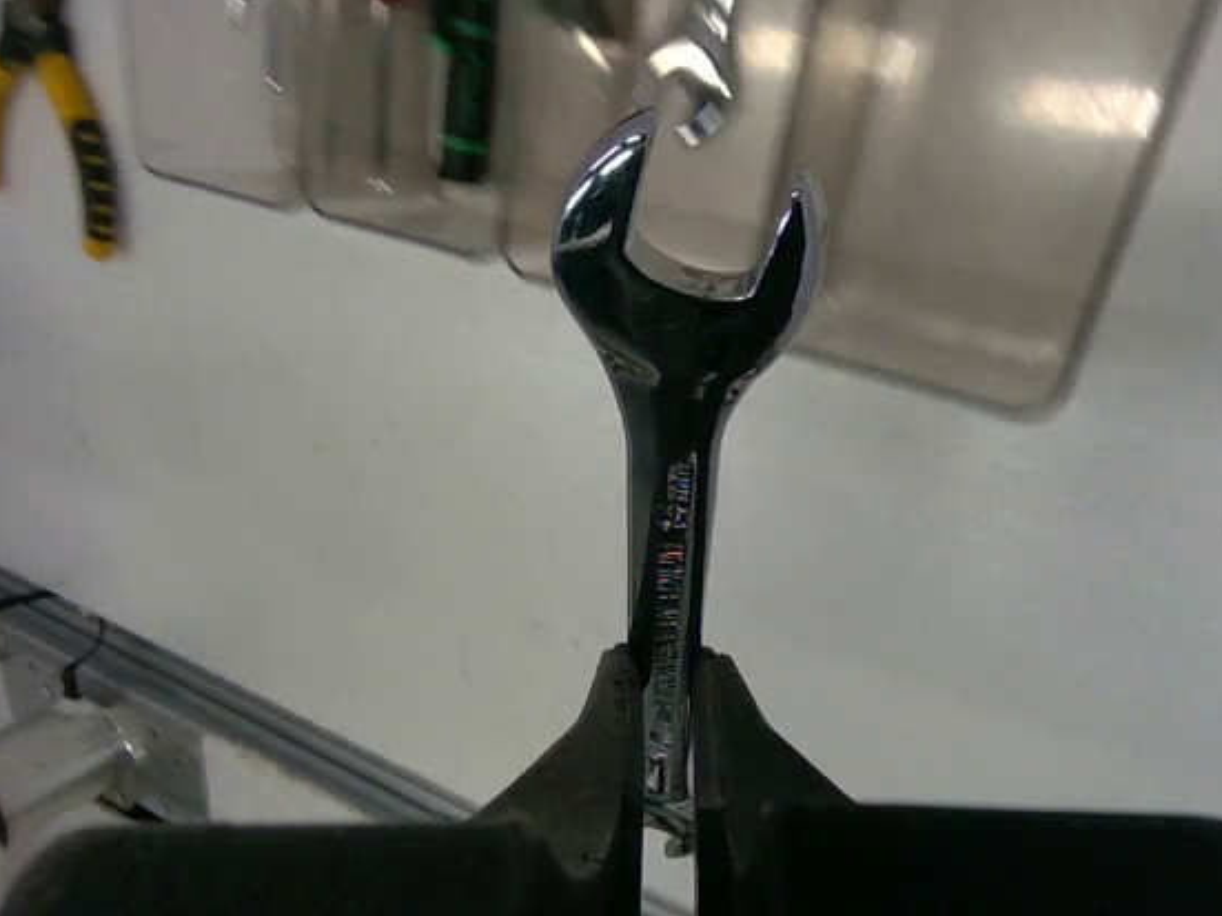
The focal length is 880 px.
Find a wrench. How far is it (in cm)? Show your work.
Position in the image: (695, 56)
Opposite edges: (671, 36), (735, 87)
Apparent span = √((735 − 671)² + (87 − 36)²) = 82 px
True span ≈ 2.6 cm
Distance from the camera = focal length × true span / apparent span = 880 × 2.6 / 82 = 27.9 cm
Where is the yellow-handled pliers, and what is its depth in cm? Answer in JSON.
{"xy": [34, 38], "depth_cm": 37.1}
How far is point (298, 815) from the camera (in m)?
0.49
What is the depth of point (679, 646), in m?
0.13
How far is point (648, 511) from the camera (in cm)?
12.6
